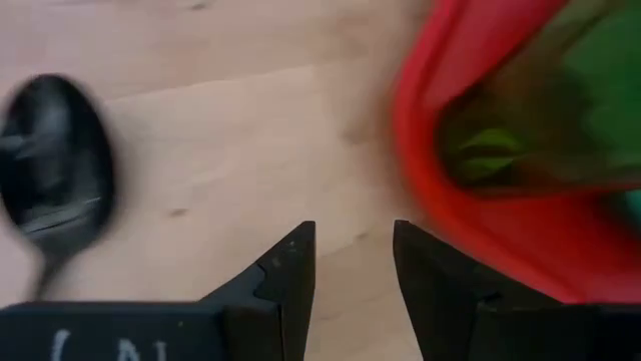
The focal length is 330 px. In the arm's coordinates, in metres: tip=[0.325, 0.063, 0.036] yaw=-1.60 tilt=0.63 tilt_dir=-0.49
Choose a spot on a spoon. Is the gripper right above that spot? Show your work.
Spoon: pixel (56, 156)
Spot straight below the gripper: (313, 243)
Offset right in the image ≈ -0.099 m
Offset up in the image ≈ 0.027 m
Image right, in the arm's axes = (cos(yaw), sin(yaw)) = (cos(-1.60), sin(-1.60)) = (-0.029, -1.000)
Image up, in the arm's axes = (-sin(yaw), cos(yaw)) = (1.000, -0.029)
Move = offset right × image right + offset up × image up = -0.099 × (-0.029, -1.000) + 0.027 × (1.000, -0.029) = (0.030, 0.098) m
New position = tip + move = (0.325, 0.063) + (0.030, 0.098) = (0.355, 0.161) m
Length of the move = √(0.030² + 0.098²) = 0.102 m
Lined up (within 0.02 m)? 0.102 ≥ 0.02, so no
